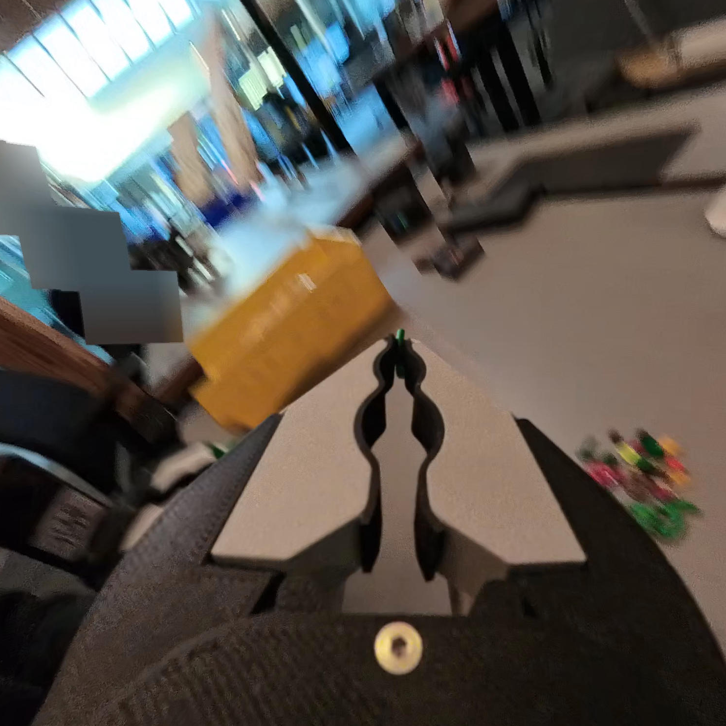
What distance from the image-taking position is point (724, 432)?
207mm

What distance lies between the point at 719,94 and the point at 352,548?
0.61 m

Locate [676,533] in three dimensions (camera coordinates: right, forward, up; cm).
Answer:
(16.8, 19.2, -9.2)

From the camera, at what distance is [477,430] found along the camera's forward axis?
0.09 meters

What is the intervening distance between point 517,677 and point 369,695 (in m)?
0.02

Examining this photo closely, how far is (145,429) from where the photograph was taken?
118.3 cm

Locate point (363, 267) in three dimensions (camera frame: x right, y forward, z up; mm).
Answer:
(3, 522, 124)

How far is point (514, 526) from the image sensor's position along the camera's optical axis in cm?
6.6

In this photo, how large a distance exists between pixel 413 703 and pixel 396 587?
264 millimetres

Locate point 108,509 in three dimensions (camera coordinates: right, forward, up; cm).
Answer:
(-18.5, 30.7, -10.9)

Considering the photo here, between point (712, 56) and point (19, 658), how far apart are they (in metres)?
0.68

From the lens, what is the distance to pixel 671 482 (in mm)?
206

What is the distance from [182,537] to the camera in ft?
0.23

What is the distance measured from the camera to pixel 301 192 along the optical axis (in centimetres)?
126.0

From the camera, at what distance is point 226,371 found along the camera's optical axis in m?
0.49

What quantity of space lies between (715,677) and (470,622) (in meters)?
0.03

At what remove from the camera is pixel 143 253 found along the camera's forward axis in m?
1.28

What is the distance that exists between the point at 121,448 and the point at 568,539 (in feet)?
4.61
